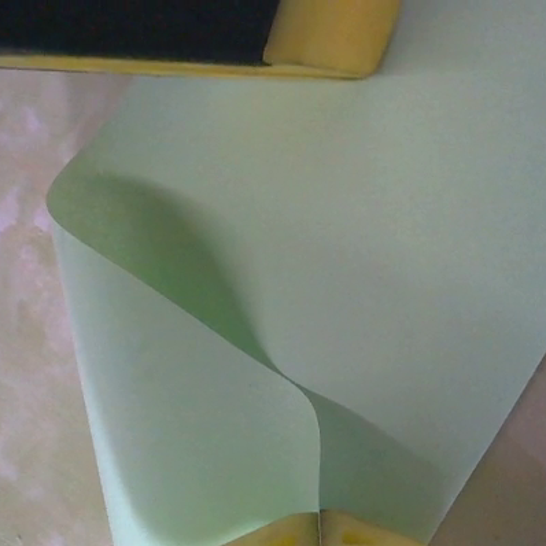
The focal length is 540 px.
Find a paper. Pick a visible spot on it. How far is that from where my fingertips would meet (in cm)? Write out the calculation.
Where the fingertips would meet: pixel (319, 539), depth ≈ 9.3 cm
Paper: pixel (323, 277), depth ≈ 9.7 cm
Ahead = object depth − fingertip depth = 9.7 − 9.3 = 0.4 cm
Right of the fingertips ≈ 0.1 cm
Down from the fingertips ≈ -4.6 cm
Distance = √(ahead² + right² + down²) = √(0.4² + 0.1² + (-4.6)²) = 4.6 cm
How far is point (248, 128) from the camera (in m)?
0.105
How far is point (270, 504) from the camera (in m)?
0.099
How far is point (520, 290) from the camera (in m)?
0.084
